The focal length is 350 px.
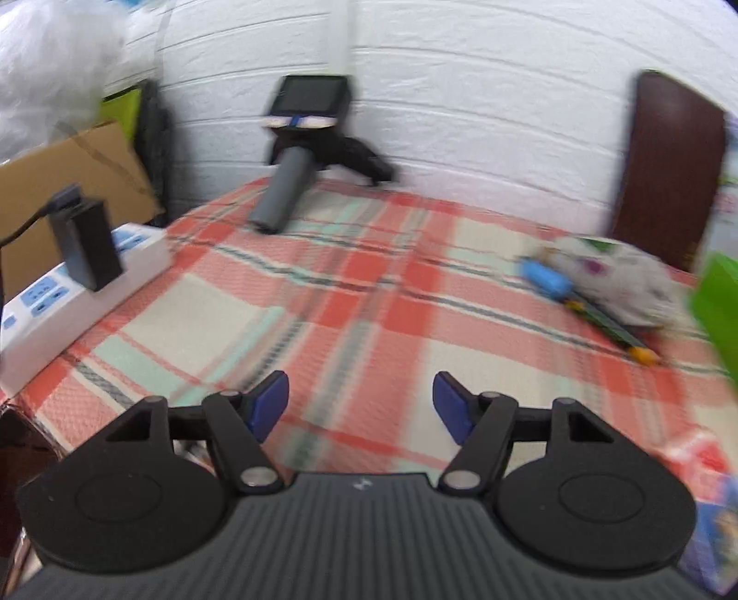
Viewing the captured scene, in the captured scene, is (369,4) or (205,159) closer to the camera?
(369,4)

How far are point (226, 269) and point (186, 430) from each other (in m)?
0.191

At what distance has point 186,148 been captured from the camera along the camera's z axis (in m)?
0.507

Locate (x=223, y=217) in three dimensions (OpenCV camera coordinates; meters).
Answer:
(-0.139, -0.082, 0.328)

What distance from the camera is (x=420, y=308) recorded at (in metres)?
0.223

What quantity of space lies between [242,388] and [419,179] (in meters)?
0.358

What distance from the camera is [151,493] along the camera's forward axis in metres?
0.049

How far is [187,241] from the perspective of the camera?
0.288 m

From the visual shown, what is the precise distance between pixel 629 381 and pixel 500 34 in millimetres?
383

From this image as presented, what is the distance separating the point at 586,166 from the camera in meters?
0.340

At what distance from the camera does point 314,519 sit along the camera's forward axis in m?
0.048

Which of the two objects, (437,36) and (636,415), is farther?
(437,36)

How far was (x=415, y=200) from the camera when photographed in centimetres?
39.0

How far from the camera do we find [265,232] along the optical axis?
304 millimetres

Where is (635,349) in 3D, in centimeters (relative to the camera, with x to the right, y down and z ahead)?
(19.8, 3.7, 18.6)

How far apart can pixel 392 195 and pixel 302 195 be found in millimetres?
118

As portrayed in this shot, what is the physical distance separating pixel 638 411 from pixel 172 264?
35.7 cm

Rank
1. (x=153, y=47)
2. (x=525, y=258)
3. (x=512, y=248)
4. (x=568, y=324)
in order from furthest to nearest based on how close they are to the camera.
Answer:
(x=153, y=47) > (x=512, y=248) > (x=525, y=258) > (x=568, y=324)

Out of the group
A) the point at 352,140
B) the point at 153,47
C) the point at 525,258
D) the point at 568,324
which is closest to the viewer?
the point at 568,324

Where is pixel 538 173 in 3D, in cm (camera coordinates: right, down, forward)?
(22.5, -15.6, 37.1)

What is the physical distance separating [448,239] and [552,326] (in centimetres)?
13.0

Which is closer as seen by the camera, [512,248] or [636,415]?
[636,415]

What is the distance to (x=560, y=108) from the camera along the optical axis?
0.315 meters
